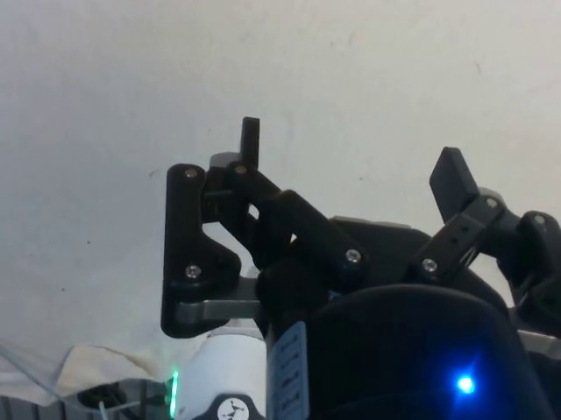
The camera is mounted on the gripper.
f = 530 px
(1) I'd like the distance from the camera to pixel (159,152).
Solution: 56.2 centimeters.
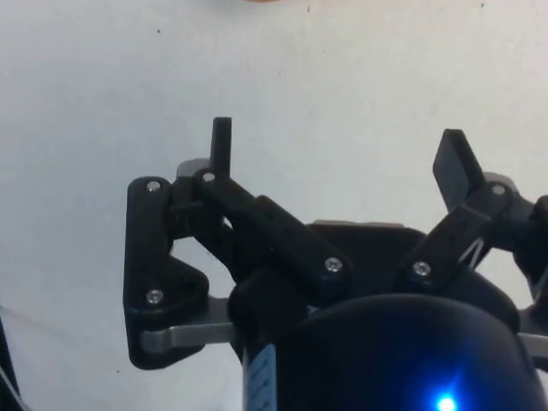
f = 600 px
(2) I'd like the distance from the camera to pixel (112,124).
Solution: 51.0 centimeters.
